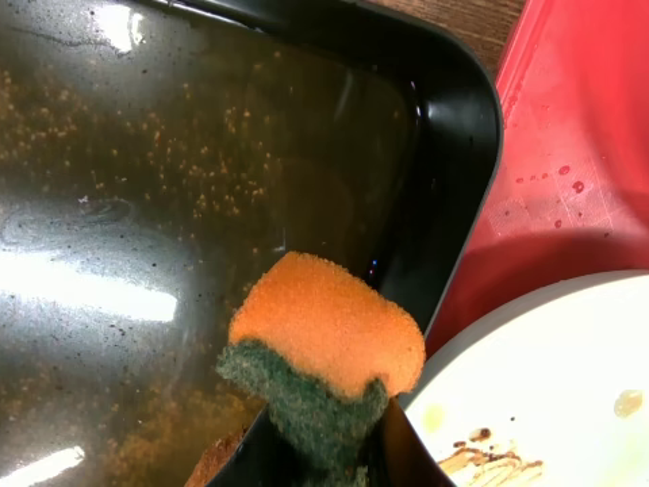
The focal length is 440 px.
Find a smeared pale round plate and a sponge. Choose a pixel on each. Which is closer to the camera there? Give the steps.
Smeared pale round plate: pixel (606, 372), depth: about 17.4 cm
Sponge: pixel (323, 353), depth: about 7.6 cm
Comparison: 7.6 < 17.4
Closer to the camera: sponge
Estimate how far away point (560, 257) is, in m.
0.153
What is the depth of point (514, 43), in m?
0.123
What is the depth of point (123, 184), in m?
0.129
